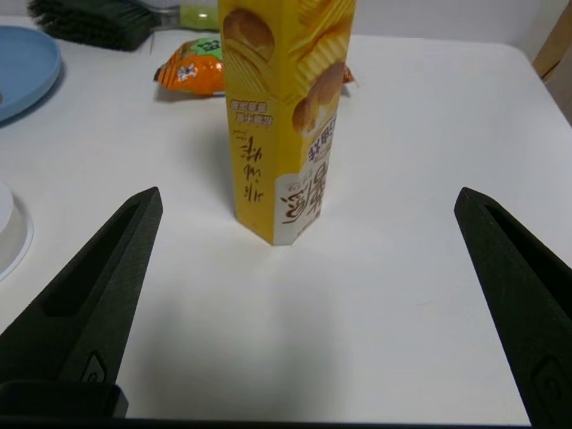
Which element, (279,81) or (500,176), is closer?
(279,81)

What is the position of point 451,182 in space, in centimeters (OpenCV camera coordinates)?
(15.4, -3.0, 36.5)

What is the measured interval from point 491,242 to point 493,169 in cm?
32.4

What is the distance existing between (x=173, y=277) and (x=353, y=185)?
0.18m

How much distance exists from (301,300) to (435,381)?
0.10 metres

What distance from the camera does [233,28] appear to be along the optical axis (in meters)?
0.19

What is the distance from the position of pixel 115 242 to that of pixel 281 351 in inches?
7.48

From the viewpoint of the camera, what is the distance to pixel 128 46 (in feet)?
1.59

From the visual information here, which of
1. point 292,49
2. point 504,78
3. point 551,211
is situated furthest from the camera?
point 504,78

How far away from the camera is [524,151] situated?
0.40 m

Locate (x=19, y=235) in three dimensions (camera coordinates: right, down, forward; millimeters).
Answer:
(-209, 17, 295)

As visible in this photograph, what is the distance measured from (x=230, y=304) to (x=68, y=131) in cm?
26.5

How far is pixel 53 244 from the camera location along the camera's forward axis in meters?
0.30

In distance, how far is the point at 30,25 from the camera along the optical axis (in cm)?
53.5

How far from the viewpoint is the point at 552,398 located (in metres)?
0.07

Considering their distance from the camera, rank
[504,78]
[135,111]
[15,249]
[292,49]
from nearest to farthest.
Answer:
1. [292,49]
2. [15,249]
3. [135,111]
4. [504,78]

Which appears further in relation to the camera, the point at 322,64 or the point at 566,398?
the point at 322,64

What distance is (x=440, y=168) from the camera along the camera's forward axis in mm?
378

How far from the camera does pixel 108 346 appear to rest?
8.0 cm

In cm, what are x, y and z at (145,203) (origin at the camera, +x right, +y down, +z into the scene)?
(-3.8, -0.3, 10.4)

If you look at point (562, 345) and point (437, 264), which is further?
point (437, 264)

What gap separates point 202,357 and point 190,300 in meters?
0.04

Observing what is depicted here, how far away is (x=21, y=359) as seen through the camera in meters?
0.06
